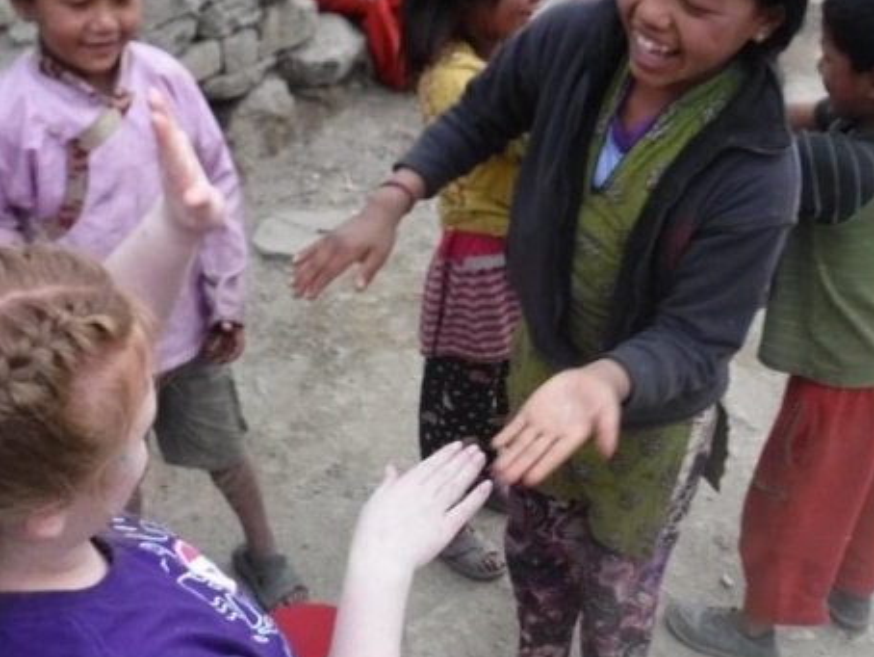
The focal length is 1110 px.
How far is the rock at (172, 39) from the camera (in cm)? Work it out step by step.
Edges: (142, 31), (184, 53)
Real span ≈ 18.6 cm
Span in the image = √((184 - 142)² + (53 - 31)²) = 47 px
Depth = focal length · real span / span in the image = 1110 · 18.6 / 47 = 439.3 cm
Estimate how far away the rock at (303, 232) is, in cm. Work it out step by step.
Edges: (263, 257), (331, 208)
Real span ≈ 33.8 cm
Span in the image = √((331 - 263)² + (257 - 208)²) = 84 px
Depth = focal length · real span / span in the image = 1110 · 33.8 / 84 = 446.6 cm
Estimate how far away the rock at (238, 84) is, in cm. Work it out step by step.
Edges: (202, 89), (273, 67)
Real span ≈ 32.5 cm
Span in the image = √((273 - 202)² + (89 - 67)²) = 74 px
Depth = focal length · real span / span in the image = 1110 · 32.5 / 74 = 487.5 cm
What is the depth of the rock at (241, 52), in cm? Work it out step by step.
Edges: (241, 29), (241, 72)
Real span ≈ 18.7 cm
Span in the image = 72 - 29 = 43 px
Depth = focal length · real span / span in the image = 1110 · 18.7 / 43 = 482.7 cm
